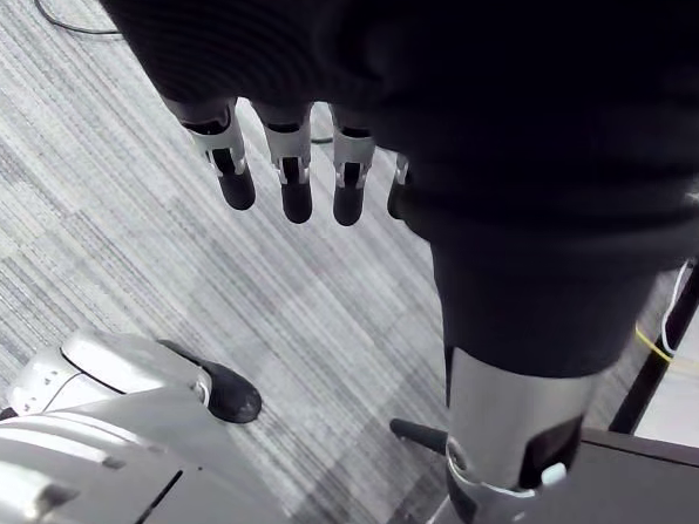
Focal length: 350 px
- How far off is pixel 5,441 from whoever took this picture? Report lengths in cm. No need to be exact. Digits only.
= 17
- Looking at this photo, what's the depth of pixel 297,327? Report lengths in cm. No need to be exact. Digits only.
= 59
- From where this photo was taken, how far away is pixel 76,206? Report lengths in cm. No need to be exact. Digits only.
= 52
- Which is nearest the camera out of pixel 7,495 and pixel 216,202?
= pixel 7,495
